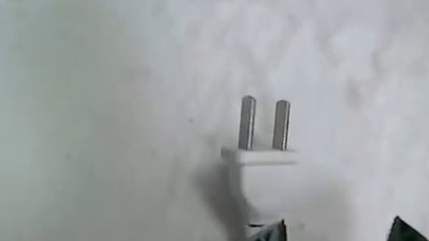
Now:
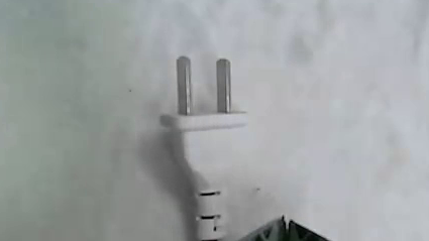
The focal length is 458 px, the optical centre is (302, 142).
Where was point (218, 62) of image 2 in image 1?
[278, 102]
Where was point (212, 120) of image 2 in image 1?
[267, 156]
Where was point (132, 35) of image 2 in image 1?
[200, 73]
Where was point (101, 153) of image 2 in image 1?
[161, 179]
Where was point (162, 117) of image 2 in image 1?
[222, 150]
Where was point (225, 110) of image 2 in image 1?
[280, 147]
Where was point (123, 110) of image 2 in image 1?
[185, 140]
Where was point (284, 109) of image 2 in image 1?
[334, 151]
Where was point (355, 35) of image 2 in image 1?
[406, 88]
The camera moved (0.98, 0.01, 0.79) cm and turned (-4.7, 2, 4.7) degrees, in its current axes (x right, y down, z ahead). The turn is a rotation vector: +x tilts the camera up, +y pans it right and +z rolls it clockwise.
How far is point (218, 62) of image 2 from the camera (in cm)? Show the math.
In image 1: (278, 102)
Lens distortion: small
Corrected for the turn = (278, 102) rotated by (4.7, -2, -4.7) degrees = (257, 66)
Parallax in x = 257 − 218 = 39 px
Pixels from centre = 257 − 302 = -45 px
Depth = (focal length × move right − pixels from centre × move ahead) ÷ parallax = (458 × 0.98 − (-45) × 0.79) ÷ 39 = (448.84 − (-35.55)) ÷ 39 = 484.39 ÷ 39 = 12.4 cm
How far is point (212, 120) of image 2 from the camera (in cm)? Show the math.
In image 1: (267, 156)
Lens distortion: small
Corrected for the turn = (267, 156) rotated by (4.7, -2, -4.7) degrees = (251, 122)
Parallax in x = 251 − 212 = 39 px
Pixels from centre = 251 − 302 = -51 px
Depth = (focal length × move right − pixels from centre × move ahead) ÷ parallax = (458 × 0.98 − (-51) × 0.79) ÷ 39 = (448.84 − (-40.29)) ÷ 39 = 489.13 ÷ 39 = 12.5 cm
